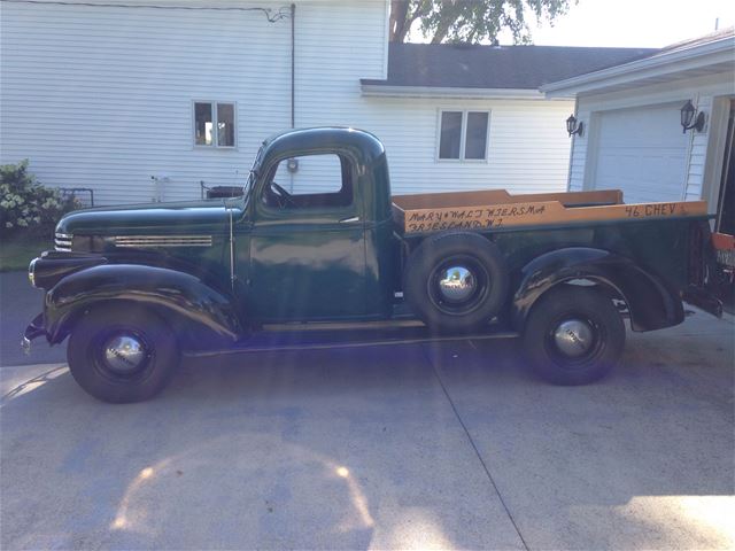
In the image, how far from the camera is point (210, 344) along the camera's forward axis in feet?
14.6

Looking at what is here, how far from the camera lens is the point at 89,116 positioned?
12719 mm

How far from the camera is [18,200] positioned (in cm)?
1164

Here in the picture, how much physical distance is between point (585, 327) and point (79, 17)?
12.0 meters

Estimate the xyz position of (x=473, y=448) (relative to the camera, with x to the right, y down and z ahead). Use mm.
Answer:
(669, 1089, 3834)

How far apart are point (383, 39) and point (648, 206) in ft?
30.5

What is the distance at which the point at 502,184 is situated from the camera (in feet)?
45.3

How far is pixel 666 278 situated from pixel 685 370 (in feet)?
3.03

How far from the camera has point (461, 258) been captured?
4531 mm

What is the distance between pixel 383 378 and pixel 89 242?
256 centimetres

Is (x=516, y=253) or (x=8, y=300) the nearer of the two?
(x=516, y=253)

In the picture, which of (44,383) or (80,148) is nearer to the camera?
(44,383)

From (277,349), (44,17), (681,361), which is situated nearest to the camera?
(277,349)

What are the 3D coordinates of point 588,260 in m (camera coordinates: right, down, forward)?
(1.67, -0.12, 4.61)

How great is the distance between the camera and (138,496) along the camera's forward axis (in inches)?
131

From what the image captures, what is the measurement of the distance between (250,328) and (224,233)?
0.77 metres

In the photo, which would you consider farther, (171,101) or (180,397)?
(171,101)

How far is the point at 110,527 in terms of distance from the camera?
3.06 meters

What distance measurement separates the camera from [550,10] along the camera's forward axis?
877 inches

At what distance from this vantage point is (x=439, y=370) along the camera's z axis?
5207 mm

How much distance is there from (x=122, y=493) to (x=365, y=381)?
2117 mm

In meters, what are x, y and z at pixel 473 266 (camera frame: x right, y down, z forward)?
(0.80, -0.06, 4.55)

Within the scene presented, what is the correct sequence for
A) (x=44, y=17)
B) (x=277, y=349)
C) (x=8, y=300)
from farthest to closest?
(x=44, y=17), (x=8, y=300), (x=277, y=349)
